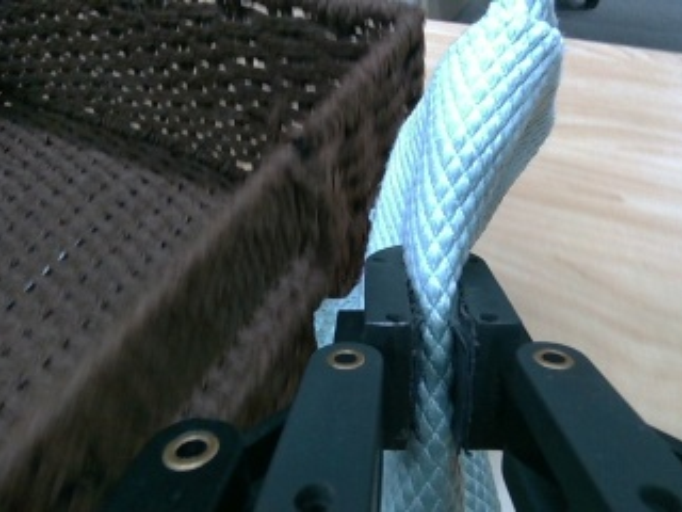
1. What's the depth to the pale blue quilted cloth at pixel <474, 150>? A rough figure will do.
9cm
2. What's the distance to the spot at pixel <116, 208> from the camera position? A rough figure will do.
30cm
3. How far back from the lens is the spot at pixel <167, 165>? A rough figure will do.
31cm
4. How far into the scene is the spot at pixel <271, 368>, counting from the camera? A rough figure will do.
15cm
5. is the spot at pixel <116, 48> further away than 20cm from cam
yes
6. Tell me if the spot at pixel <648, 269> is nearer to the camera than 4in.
no
